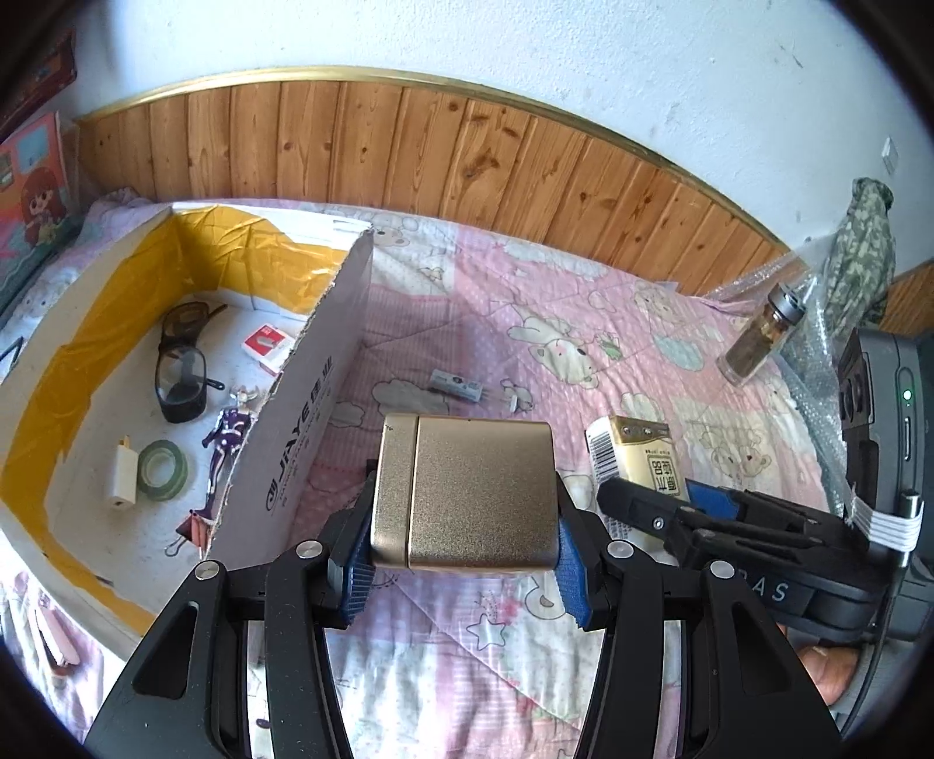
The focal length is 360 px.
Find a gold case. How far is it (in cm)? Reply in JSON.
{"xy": [467, 497], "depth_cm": 9.4}
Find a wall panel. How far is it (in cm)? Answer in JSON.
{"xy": [467, 152], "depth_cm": 44.9}
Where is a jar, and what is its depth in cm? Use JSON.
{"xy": [759, 339], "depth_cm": 42.8}
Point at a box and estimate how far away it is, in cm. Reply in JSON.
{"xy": [304, 409], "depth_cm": 19.2}
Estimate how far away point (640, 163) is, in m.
0.443
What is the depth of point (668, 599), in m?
0.061
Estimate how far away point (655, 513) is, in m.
0.131
